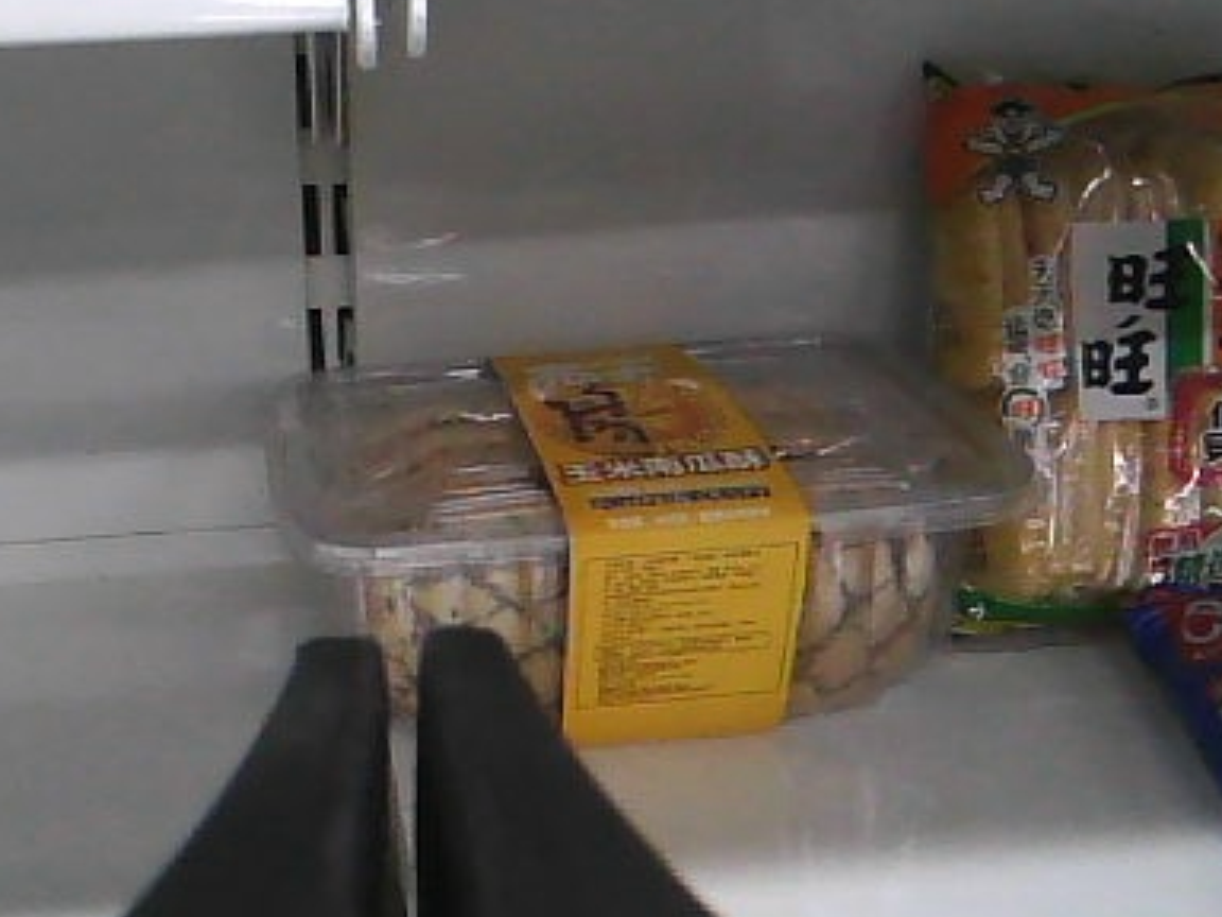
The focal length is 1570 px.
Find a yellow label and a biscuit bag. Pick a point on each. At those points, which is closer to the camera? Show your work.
Yellow label: pixel (685, 517), depth ≈ 46.6 cm
Biscuit bag: pixel (1086, 202), depth ≈ 55.7 cm
Comparison: 46.6 < 55.7
Closer to the camera: yellow label
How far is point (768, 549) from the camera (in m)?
0.47
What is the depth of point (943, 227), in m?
0.58
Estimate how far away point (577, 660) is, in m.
0.48
